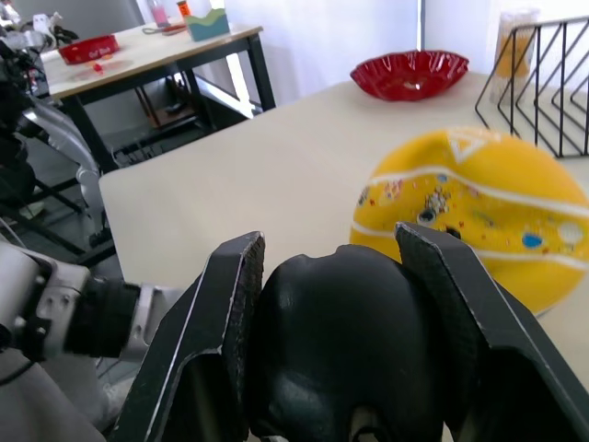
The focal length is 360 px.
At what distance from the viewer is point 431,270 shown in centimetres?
7.3

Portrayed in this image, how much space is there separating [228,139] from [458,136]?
0.543 meters

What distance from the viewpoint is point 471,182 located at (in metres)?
0.253

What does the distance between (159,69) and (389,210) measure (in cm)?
121.8

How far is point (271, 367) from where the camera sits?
63 millimetres

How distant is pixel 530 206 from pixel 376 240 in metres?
0.111

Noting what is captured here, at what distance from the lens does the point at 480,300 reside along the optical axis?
60 millimetres

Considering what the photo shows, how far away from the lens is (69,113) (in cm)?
118.5

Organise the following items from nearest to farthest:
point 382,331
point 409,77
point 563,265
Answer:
point 382,331
point 563,265
point 409,77

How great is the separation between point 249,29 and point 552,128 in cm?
114.6

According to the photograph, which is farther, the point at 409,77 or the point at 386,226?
the point at 409,77

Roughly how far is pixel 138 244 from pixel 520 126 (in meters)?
0.583

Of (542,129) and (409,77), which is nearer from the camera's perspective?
(542,129)

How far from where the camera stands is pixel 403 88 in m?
0.678

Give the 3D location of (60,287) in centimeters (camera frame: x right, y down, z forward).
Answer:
(-16.8, 5.1, 25.4)

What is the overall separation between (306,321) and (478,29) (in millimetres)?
930

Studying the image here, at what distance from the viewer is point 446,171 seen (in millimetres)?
263

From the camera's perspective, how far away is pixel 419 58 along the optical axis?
2.579 feet

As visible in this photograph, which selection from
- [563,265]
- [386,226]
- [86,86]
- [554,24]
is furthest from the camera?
[86,86]

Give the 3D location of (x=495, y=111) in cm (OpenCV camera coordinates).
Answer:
(32.7, -17.1, 58.3)

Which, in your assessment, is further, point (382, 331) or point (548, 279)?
point (548, 279)

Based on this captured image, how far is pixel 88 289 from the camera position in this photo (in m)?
0.260

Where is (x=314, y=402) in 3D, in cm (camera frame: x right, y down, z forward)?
(0.3, 3.0, 5.8)
